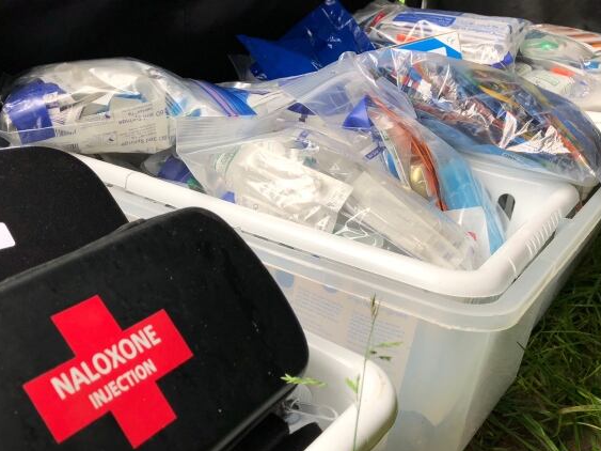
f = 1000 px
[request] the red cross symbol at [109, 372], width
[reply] 0.056 meters
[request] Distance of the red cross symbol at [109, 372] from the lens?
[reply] 0.345 meters
